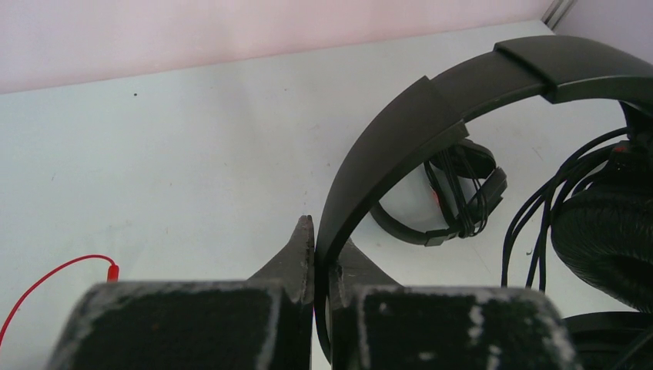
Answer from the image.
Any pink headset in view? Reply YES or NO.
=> NO.
Looking at this photo, is the slim black headset farther from the camera than the spot at [522, 95]? Reply YES or NO.
=> YES.
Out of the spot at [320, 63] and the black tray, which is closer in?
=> Not visible.
how far away is the spot at [247, 159] from the spot at [223, 98]
I need it in centimetres.
=> Around 12.6 cm.
